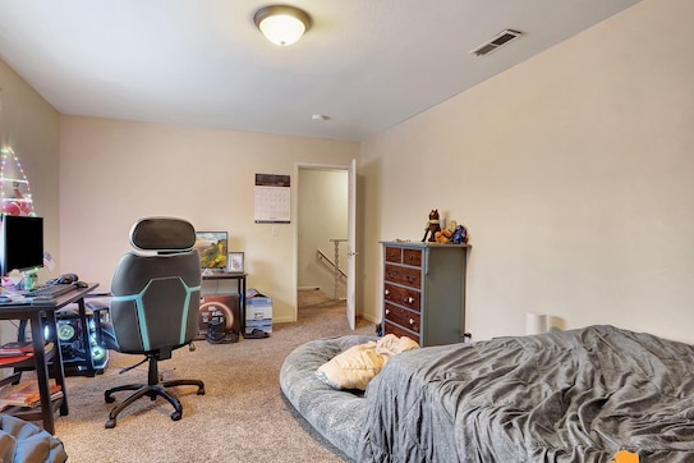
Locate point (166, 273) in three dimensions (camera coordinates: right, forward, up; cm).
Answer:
(-117, 229, -27)

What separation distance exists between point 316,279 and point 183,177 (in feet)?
10.8

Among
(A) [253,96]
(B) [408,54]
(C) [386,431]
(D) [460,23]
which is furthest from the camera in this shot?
(A) [253,96]

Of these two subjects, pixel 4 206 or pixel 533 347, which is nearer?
pixel 533 347

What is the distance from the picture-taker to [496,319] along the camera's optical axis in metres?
2.92

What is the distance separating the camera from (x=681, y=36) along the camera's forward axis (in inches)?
73.4

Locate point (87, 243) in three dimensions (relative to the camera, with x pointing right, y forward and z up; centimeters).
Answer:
(-294, 398, -14)

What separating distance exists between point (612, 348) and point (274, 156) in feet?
13.2

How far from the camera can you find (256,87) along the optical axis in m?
3.14

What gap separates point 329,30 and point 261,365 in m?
2.73

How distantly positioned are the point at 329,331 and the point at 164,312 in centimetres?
241

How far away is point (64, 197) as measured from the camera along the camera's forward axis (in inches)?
154

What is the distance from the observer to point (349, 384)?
225 centimetres

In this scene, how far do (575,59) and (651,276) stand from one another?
140 cm

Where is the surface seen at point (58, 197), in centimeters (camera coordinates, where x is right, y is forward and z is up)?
(-316, 384, 37)

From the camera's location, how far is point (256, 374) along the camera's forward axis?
3.00 meters

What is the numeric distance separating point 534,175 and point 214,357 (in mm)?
3185

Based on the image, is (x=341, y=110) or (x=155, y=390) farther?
(x=341, y=110)

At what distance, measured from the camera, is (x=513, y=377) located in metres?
1.40

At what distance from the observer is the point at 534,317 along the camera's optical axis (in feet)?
7.98

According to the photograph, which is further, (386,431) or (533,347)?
(533,347)

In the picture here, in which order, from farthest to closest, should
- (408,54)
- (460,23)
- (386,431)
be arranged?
(408,54), (460,23), (386,431)

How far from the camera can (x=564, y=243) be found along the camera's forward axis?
2422 mm
